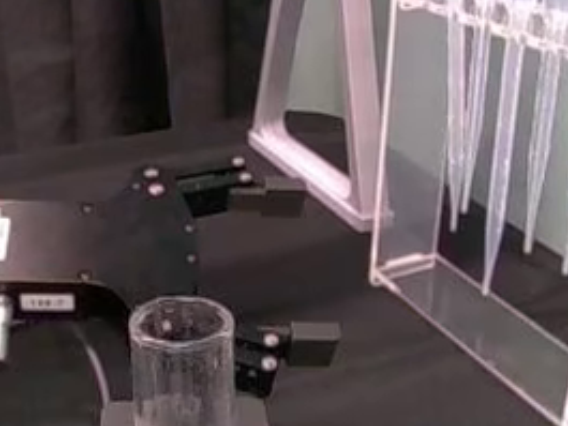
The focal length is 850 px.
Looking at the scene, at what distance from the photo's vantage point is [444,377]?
464 millimetres

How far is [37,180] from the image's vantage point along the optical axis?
64.9cm

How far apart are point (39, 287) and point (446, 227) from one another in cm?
31.4

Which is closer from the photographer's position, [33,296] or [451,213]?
[33,296]

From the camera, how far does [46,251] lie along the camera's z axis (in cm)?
31.9

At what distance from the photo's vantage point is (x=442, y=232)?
1.850ft

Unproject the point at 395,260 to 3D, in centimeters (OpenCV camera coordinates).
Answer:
(6.6, 2.8, 54.4)

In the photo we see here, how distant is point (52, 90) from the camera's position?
3.476ft

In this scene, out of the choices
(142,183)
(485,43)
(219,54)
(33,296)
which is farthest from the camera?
(219,54)

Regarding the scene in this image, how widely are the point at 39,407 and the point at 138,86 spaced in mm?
634

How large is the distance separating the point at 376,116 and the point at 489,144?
94 millimetres

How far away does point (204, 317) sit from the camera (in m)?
0.15

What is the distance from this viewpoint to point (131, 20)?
3.163 feet

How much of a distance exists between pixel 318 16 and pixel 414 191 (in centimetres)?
30.5

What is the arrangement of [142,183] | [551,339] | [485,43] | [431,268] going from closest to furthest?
[142,183] < [485,43] < [551,339] < [431,268]

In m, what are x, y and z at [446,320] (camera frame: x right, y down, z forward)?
(0.089, 0.059, 0.504)

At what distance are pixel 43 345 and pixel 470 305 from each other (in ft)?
0.80

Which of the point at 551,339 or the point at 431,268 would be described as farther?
the point at 431,268

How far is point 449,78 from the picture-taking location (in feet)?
1.61

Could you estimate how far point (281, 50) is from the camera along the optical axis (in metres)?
0.66

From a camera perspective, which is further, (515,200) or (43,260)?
(515,200)

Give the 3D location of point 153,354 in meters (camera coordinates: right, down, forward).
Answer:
(-0.022, 0.024, 0.144)

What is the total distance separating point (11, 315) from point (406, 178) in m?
0.28
